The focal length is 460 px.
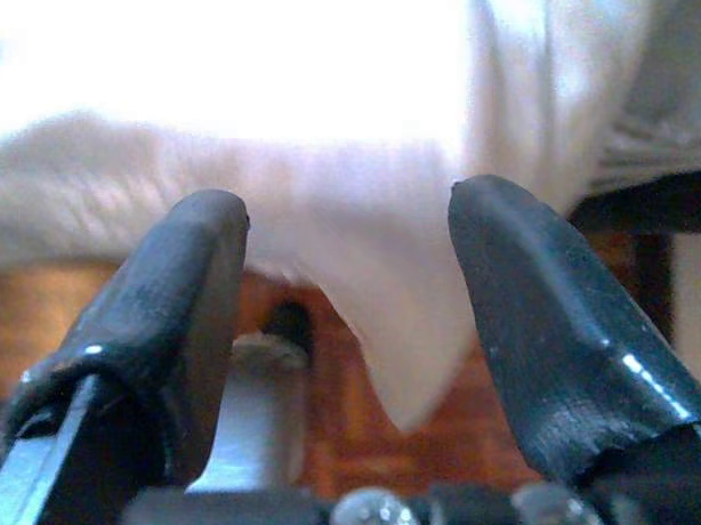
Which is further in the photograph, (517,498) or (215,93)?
(215,93)

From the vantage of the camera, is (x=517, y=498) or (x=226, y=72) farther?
(x=226, y=72)

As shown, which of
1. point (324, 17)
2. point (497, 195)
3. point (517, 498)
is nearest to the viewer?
point (517, 498)

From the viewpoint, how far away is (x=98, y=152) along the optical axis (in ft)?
0.475

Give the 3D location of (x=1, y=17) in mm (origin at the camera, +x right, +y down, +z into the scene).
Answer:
(-102, -72, 133)

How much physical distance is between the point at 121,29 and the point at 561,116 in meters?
0.147

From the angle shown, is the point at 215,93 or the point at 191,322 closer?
the point at 191,322

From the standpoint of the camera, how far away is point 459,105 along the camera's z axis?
0.470 feet

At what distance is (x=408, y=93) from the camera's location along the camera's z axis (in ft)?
0.455

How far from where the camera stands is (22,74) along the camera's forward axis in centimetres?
13.5

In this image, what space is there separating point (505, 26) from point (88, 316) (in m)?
0.148

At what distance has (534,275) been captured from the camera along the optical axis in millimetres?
65

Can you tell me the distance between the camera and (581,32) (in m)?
0.158

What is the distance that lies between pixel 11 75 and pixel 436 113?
12.8 cm

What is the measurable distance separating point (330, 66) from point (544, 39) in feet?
0.252

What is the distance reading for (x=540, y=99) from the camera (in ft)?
0.520

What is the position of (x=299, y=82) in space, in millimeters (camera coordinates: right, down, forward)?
(-15, -53, 134)

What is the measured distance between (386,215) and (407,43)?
5.1cm

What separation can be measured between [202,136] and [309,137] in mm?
33

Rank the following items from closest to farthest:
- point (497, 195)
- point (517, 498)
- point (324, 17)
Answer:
point (517, 498) → point (497, 195) → point (324, 17)

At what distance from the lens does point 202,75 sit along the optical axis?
0.132 metres

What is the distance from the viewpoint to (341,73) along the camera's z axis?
0.134m

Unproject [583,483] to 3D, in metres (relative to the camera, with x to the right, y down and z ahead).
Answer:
(0.030, 0.028, 0.059)
